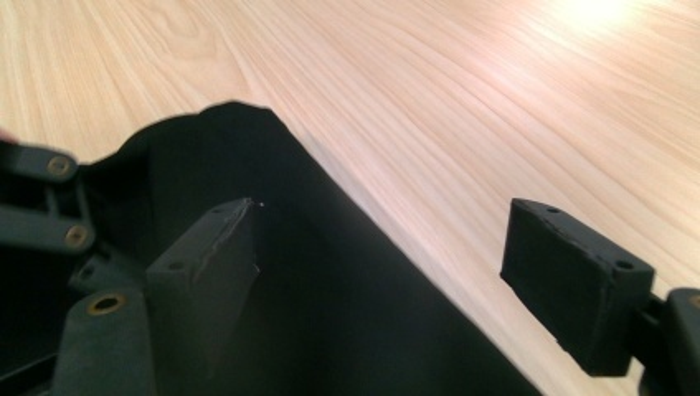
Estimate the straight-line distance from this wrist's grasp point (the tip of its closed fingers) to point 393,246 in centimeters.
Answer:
4.5

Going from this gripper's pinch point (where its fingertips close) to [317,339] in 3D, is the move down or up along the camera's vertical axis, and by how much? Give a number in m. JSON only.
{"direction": "down", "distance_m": 0.042}

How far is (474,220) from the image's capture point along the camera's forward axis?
162 mm

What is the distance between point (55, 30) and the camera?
266 millimetres

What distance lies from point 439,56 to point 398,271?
15.0cm

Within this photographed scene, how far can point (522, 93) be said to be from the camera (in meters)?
0.20

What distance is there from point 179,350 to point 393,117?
0.531 ft

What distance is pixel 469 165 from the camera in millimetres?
179

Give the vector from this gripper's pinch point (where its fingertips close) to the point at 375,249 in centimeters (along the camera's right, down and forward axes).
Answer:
(0.2, 1.5, 3.3)

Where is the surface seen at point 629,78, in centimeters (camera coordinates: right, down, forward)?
(16.1, -6.8, 20.4)

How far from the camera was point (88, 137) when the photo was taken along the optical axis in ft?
0.67

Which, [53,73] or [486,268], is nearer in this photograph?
[486,268]

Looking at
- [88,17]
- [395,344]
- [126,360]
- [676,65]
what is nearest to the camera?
[126,360]

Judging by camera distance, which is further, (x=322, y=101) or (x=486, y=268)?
(x=322, y=101)

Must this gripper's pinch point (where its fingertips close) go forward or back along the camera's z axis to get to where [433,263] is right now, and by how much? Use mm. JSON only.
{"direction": "forward", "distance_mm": 40}

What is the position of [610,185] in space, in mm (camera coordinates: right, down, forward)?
(122, -6, 167)

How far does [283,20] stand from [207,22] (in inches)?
2.23

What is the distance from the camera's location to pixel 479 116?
19.5cm

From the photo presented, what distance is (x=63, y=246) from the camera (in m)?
0.11

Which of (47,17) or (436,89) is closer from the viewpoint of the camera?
(436,89)

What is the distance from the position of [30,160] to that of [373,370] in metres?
0.13

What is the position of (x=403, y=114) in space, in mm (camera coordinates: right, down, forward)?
(30, -46, 199)

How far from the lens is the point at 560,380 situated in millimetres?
126

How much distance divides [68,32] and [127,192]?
0.19m

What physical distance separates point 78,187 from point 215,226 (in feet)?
0.25

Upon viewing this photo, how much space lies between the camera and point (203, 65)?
0.767ft

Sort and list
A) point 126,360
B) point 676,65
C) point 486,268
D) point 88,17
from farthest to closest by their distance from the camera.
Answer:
point 88,17, point 676,65, point 486,268, point 126,360
